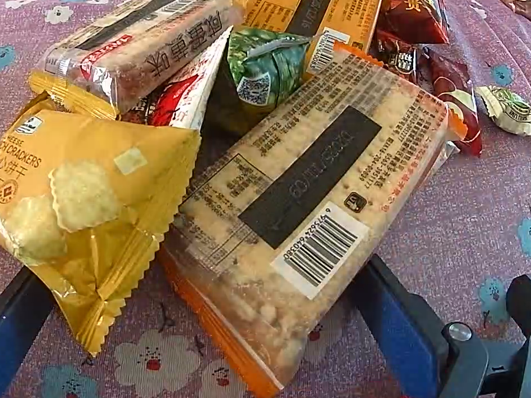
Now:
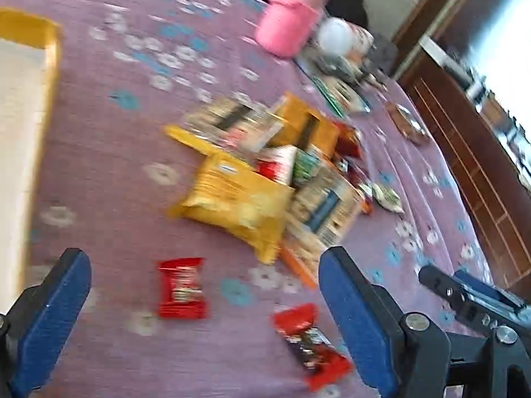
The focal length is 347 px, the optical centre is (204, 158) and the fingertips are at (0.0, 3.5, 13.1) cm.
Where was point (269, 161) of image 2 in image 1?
[184, 80]
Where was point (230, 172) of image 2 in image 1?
[28, 131]
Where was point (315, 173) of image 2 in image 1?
[307, 78]
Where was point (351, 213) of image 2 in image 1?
[412, 156]
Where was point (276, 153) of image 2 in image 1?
[203, 58]
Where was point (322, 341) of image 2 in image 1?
out of view
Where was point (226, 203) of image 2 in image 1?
out of view
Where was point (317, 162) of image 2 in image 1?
[322, 55]
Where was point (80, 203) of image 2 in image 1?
out of view
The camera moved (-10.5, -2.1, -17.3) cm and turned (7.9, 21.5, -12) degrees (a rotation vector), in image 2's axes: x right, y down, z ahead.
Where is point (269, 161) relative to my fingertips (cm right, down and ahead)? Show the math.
Match in image 1: (184, 80)
Lens distortion: small
Corrected for the turn = (184, 80) rotated by (-7.9, -21.5, 12) degrees = (60, 108)
Disparity in x = 60 - 269 = -209 px
Pixels from centre = 60 - 204 = -144 px
Depth = (focal length * move right - pixels from centre * move ahead) / disparity = (347 * (-10.5) - (-144) * (-17.3)) / (-209) = (-3643.5 - 2491.2) / (-209) = -6134.7 / (-209) = 29.4 cm
Right of the camera = (x - centre x) * depth / focal length = (269 - 204) * 29.4 / 347 = 5.5 cm
Down from the camera = (y - centre y) * depth / focal length = (161 - 158) * 29.4 / 347 = 0.3 cm
From the fingertips = (right, down, depth) - fingertips = (5.5, 0.3, 29.4) - (0.0, 3.5, 13.1) = (5.5, -3.2, 16.3) cm
Between the fingers? no
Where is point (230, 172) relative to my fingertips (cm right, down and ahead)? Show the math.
Match in image 1: (28, 131)
Lens distortion: large, but it has little effect on this depth
Corrected for the turn = (28, 131) rotated by (-7.9, -21.5, 12) degrees = (-173, 114)
Disparity in x = -173 - 230 = -403 px
Pixels from centre = -173 - 204 = -377 px
Depth = (focal length * move right - pixels from centre * move ahead) / disparity = (347 * (-10.5) - (-377) * (-17.3)) / (-403) = (-3643.5 - 6522.1) / (-403) = -10165.6 / (-403) = 25.2 cm
Right of the camera = (x - centre x) * depth / focal length = (230 - 204) * 25.2 / 347 = 1.9 cm
Down from the camera = (y - centre y) * depth / focal length = (172 - 158) * 25.2 / 347 = 1.0 cm
From the fingertips = (right, down, depth) - fingertips = (1.9, 1.0, 25.2) - (0.0, 3.5, 13.1) = (1.9, -2.5, 12.1) cm
Between the fingers? no
